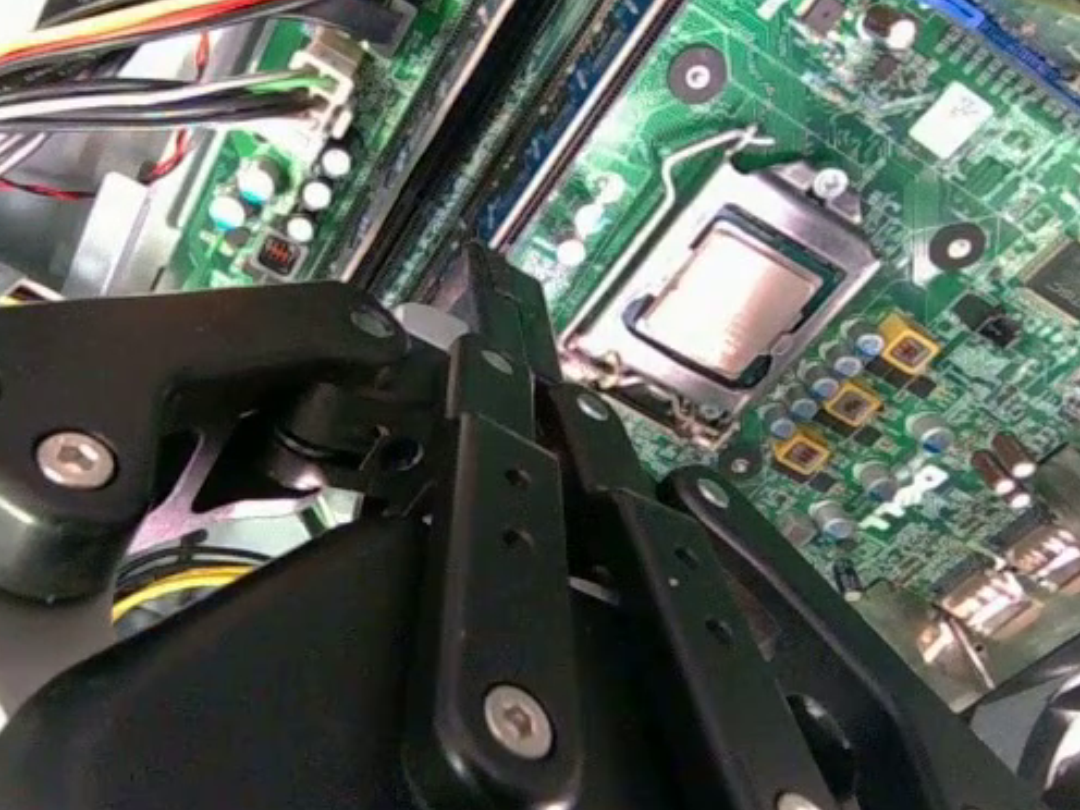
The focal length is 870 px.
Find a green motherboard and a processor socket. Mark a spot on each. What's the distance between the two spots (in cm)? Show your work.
Green motherboard: pixel (815, 229), depth ≈ 18.9 cm
Processor socket: pixel (710, 310), depth ≈ 20.1 cm
Gap in the image plane ≈ 2.6 cm
Depth gap = 20.1 - 18.9 = 1.2 cm
Distance = sqrt(gap in the image plane^2 + depth gap^2) = sqrt(2.6^2 + 1.2^2) = 2.9 cm
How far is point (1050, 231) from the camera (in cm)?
19.2
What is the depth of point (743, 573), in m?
0.11
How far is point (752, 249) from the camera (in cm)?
19.2
